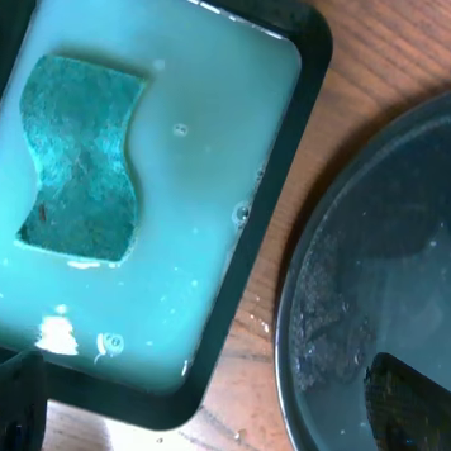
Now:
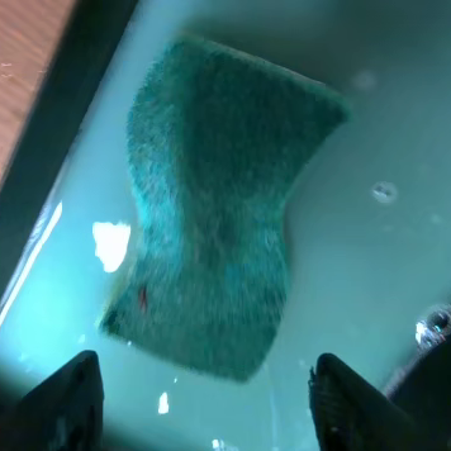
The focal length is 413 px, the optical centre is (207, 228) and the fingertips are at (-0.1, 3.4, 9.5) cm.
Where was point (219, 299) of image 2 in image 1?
[90, 203]
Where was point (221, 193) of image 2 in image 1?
[77, 134]
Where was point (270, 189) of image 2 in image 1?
[108, 132]
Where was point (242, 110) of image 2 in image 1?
[81, 88]
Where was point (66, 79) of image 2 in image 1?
out of view
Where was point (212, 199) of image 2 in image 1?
[73, 139]
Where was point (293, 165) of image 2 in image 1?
[118, 116]
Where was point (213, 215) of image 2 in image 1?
[75, 148]
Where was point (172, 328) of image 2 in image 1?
[63, 228]
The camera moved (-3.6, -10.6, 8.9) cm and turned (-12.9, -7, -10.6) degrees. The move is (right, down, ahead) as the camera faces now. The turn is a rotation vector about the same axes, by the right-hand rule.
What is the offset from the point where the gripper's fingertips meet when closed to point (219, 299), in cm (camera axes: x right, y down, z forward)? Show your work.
In image 1: (90, 203)
Lens distortion: small
Without the rotation = (90, 203) rotated by (12.9, 7, 10.6) degrees = (154, 92)
Disparity in y = 92 - 299 = -207 px
Pixels from centre = 92 - 228 = -136 px
Depth = (focal length × move down - pixels from centre × move ahead) / disparity = (413 × (-10.6) - (-136) × 8.9) / (-207) = (-4377.8 - (-1210.4)) / (-207) = -3167.4 / (-207) = 15.3 cm
Right of the camera = (x - centre x) × depth / focal length = (219 - 207) × 15.3 / 413 = 0.4 cm
Down from the camera = (y - centre y) × depth / focal length = (299 - 228) × 15.3 / 413 = 2.6 cm
Offset = (right, down, depth) - fingertips = (0.4, 2.6, 15.3) - (-0.1, 3.4, 9.5) = (0.5, -0.8, 5.8) cm
Between the fingers? no
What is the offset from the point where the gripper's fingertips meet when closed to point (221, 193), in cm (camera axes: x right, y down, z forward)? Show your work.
In image 1: (77, 134)
Lens distortion: small
Without the rotation = (77, 134) rotated by (12.9, 7, 10.6) degrees = (151, 14)
Disparity in y = 14 - 193 = -179 px
Pixels from centre = 14 - 228 = -214 px
Depth = (focal length × move down - pixels from centre × move ahead) / disparity = (413 × (-10.6) - (-214) × 8.9) / (-179) = (-4377.8 - (-1904.6)) / (-179) = -2473.2 / (-179) = 13.8 cm
Right of the camera = (x - centre x) × depth / focal length = (221 - 207) × 13.8 / 413 = 0.5 cm
Down from the camera = (y - centre y) × depth / focal length = (193 - 228) × 13.8 / 413 = -1.2 cm
Offset = (right, down, depth) - fingertips = (0.5, -1.2, 13.8) - (-0.1, 3.4, 9.5) = (0.6, -4.6, 4.3) cm
Between the fingers? no
